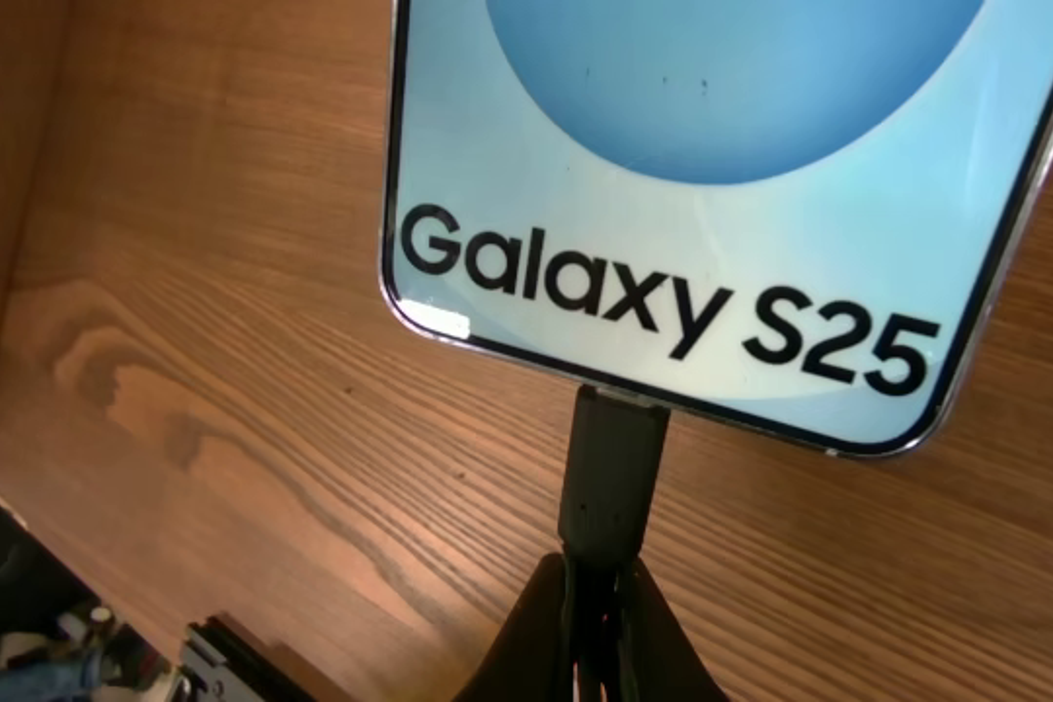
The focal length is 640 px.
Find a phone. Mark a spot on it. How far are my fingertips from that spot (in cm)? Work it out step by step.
Where the fingertips would meet: at (593, 581), depth ≈ 9.5 cm
Phone: at (714, 184), depth ≈ 6.3 cm
Forward = object depth - fingertip depth = 6.3 - 9.5 = -3.2 cm
Right of the fingertips ≈ 1.2 cm
Down from the fingertips ≈ -5.1 cm
Straight-line distance = √(forward² + right² + down²) = √((-3.2)² + 1.2² + (-5.1)²) = 6.1 cm
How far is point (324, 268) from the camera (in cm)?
42.5
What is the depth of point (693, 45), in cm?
6.1
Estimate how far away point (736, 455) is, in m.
0.297
